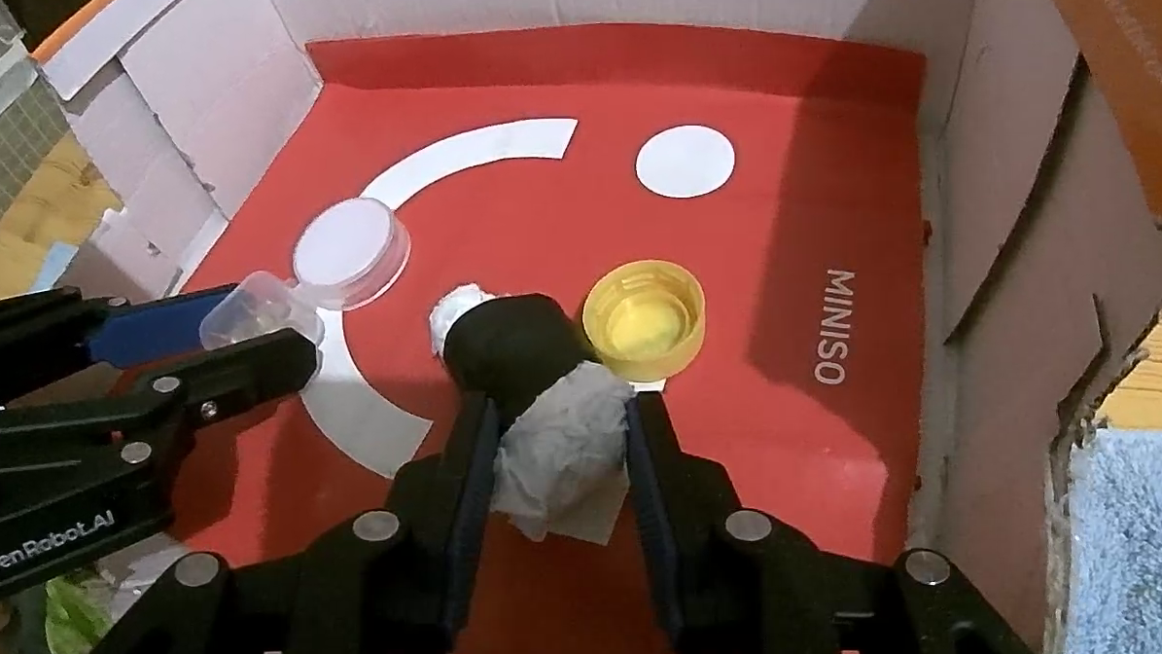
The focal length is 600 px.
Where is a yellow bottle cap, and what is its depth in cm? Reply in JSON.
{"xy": [645, 315], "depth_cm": 15.1}
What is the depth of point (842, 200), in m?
0.165
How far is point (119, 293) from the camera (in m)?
0.188
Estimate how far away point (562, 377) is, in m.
0.127
